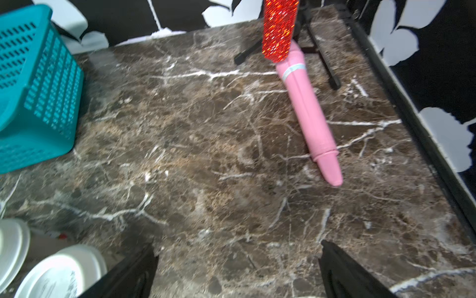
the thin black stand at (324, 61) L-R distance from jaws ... 141 millimeters right.
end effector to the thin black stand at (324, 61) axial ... 241 millimeters.
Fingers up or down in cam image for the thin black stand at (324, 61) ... Up.
